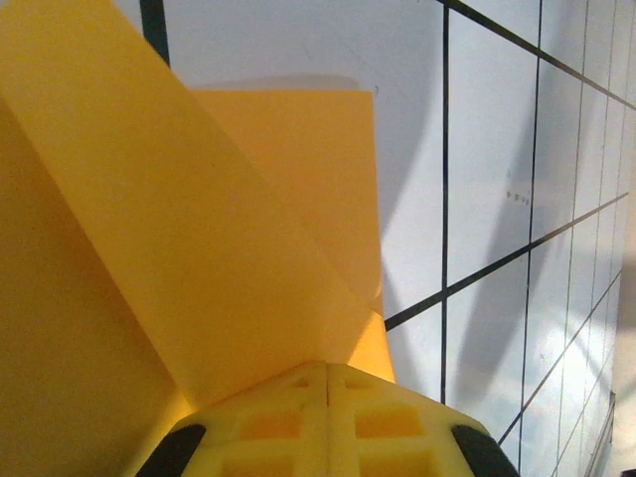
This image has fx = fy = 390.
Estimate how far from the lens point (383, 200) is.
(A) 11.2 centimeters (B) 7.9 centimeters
A
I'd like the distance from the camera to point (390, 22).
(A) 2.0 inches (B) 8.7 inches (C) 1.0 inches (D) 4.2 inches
D
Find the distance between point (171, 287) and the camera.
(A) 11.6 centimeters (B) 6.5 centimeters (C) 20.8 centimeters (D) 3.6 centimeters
B
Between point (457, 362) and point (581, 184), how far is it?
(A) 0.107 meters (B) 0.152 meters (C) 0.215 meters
C
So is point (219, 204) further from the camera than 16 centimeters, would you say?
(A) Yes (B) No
B
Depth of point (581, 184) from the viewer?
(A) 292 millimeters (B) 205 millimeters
A
